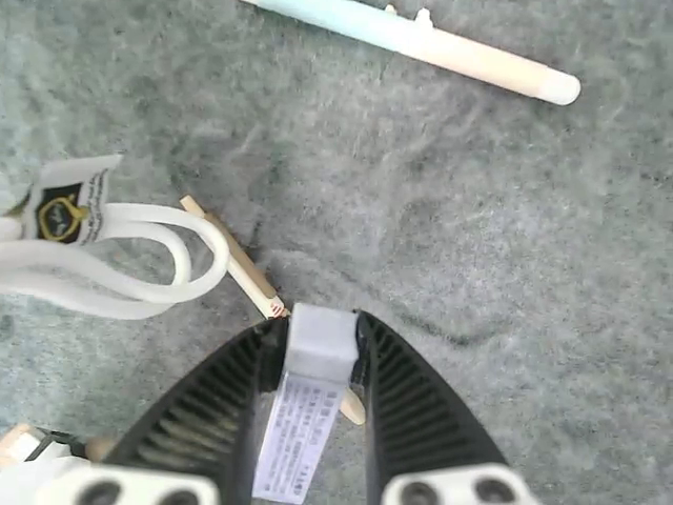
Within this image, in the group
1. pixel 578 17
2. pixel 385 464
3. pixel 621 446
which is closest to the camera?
pixel 385 464

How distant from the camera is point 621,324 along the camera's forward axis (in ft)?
0.741

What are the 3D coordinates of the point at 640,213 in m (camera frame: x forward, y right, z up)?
(0.210, 0.130, 0.018)

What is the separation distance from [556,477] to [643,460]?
0.146 ft

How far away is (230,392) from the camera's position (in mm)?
101

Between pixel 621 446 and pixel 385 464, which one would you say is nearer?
pixel 385 464

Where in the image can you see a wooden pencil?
(233, 260)

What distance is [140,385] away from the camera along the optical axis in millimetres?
251

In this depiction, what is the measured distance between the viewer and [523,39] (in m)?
0.192

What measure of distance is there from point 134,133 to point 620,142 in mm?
211

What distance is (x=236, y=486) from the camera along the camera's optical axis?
0.265 ft

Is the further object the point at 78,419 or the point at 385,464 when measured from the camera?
the point at 78,419

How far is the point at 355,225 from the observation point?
0.218 meters

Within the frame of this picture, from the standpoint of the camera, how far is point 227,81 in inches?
8.01

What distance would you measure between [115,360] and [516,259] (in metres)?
0.207

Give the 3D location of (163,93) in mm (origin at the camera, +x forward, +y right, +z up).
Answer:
(206, -79, 69)

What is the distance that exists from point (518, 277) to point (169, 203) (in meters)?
0.167

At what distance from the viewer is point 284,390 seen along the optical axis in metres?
0.123
